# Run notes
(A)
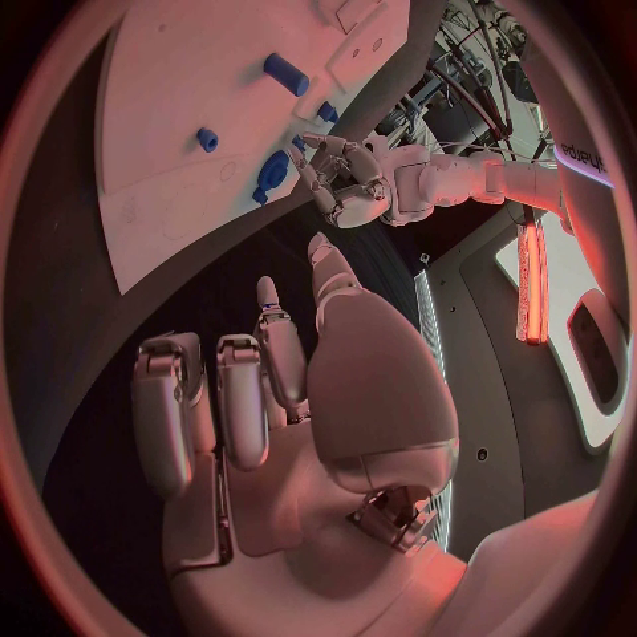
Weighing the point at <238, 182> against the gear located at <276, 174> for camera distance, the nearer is the point at <238, 182>.
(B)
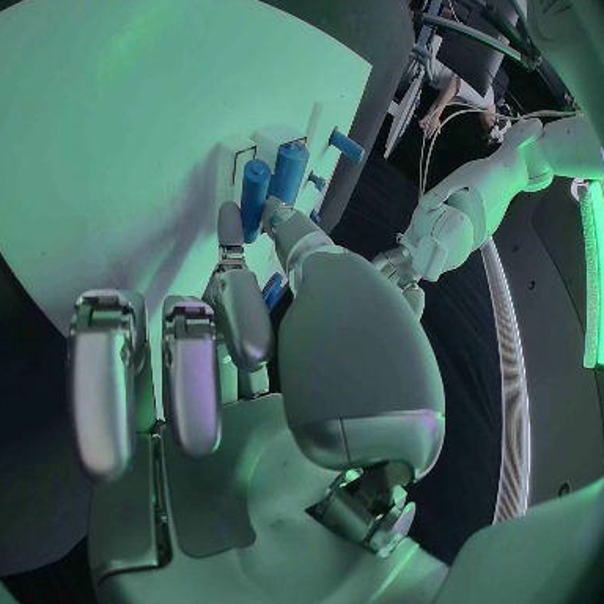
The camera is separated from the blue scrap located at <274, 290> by 37 cm.
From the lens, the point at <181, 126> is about 7 cm away.
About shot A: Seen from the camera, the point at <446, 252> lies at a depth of 228 cm.
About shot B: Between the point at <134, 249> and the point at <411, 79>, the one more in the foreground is the point at <134, 249>.
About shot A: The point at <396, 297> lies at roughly 192 cm from the camera.
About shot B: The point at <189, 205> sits 11 cm from the camera.
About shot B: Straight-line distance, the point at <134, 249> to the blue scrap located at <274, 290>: 29 cm.
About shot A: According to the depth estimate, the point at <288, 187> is 38 cm from the camera.
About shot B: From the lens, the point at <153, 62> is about 4 cm away.
